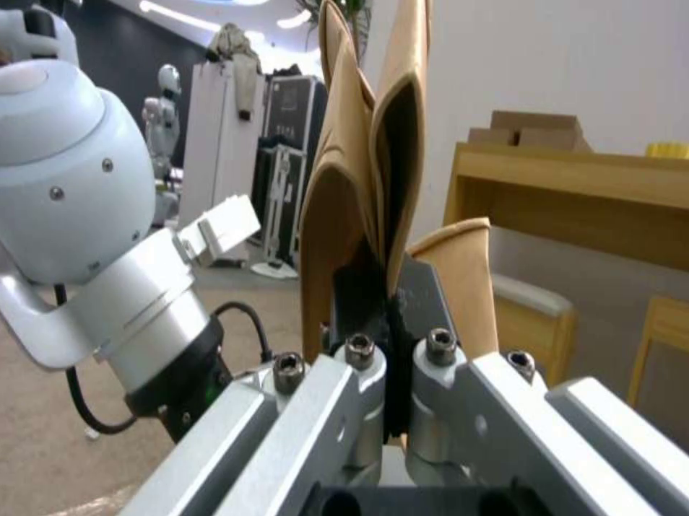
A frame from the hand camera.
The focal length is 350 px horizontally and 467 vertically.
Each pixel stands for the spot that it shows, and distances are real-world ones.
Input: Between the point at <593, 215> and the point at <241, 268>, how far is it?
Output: 194.1 centimetres
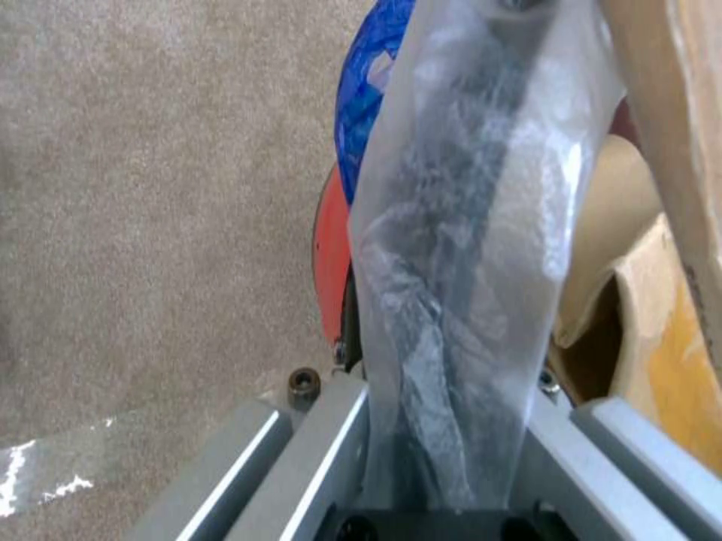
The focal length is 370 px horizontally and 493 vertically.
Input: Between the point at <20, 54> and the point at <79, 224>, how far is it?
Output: 14.2 centimetres
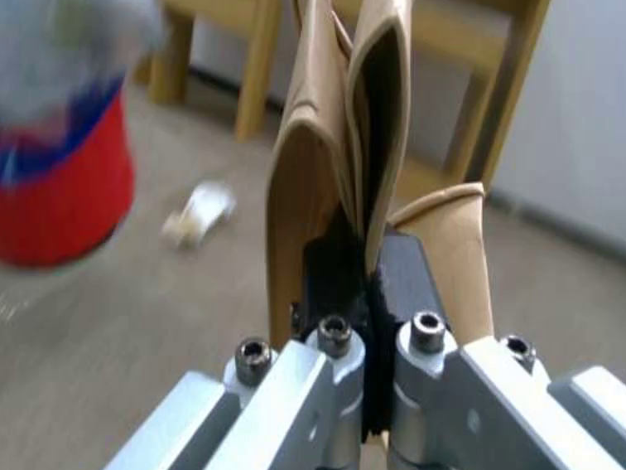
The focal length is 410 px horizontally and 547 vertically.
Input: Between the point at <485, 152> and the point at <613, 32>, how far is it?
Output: 67.5 centimetres
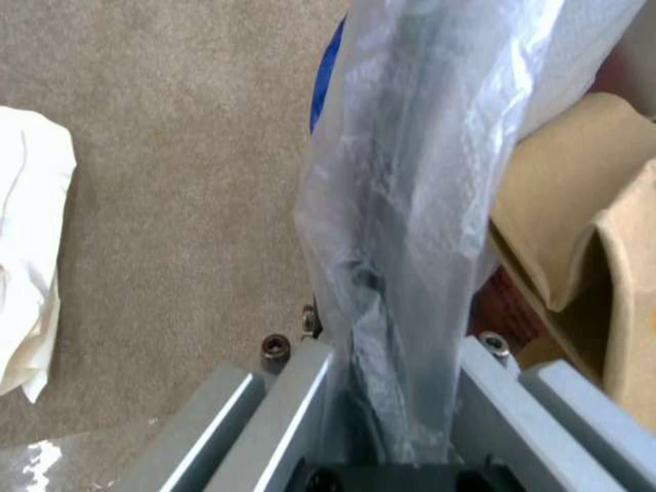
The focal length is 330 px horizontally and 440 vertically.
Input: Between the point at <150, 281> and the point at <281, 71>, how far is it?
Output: 26.2 centimetres
